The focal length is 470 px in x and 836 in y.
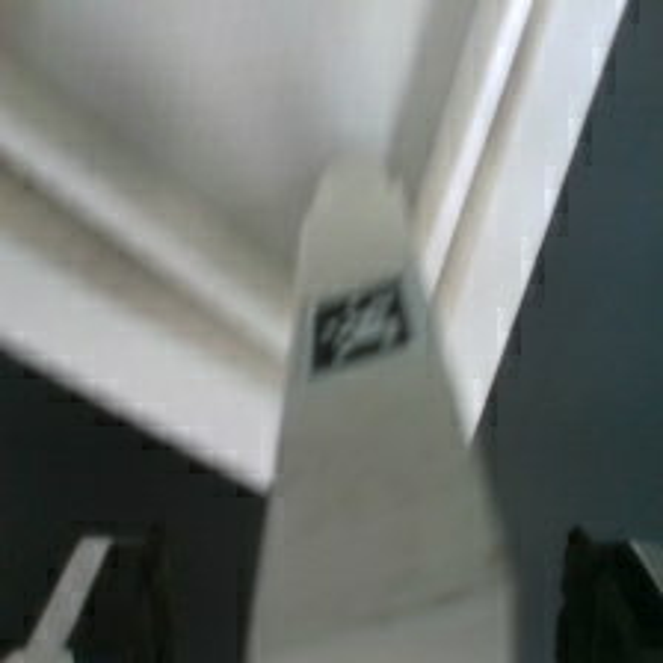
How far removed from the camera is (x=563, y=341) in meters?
0.201

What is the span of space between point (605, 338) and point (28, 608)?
0.270 meters

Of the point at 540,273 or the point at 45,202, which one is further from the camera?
the point at 540,273

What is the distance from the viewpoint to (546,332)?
199 mm

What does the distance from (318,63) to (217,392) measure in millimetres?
75

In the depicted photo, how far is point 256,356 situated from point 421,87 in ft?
0.269

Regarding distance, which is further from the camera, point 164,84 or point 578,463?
point 578,463

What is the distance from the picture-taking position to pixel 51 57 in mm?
164

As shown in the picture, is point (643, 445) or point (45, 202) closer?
point (45, 202)

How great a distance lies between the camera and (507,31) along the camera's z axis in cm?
14.3

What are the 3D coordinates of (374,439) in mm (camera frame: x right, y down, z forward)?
(6, 10, 76)

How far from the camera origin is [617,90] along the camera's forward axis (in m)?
0.176

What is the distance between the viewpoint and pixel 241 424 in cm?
16.4

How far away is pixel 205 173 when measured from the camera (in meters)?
0.176

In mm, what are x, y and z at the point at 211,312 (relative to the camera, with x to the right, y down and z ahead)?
(-43, -3, 163)

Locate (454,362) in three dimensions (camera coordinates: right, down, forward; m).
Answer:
(0.043, 0.007, 0.169)

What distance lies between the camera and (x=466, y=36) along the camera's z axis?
168 millimetres

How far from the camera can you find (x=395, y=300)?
10.6 cm

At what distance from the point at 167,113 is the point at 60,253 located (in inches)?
1.76

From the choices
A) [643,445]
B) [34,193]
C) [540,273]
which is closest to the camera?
[34,193]

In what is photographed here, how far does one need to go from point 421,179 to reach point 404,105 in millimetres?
18

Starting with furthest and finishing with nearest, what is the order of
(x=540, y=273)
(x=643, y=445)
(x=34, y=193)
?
1. (x=643, y=445)
2. (x=540, y=273)
3. (x=34, y=193)
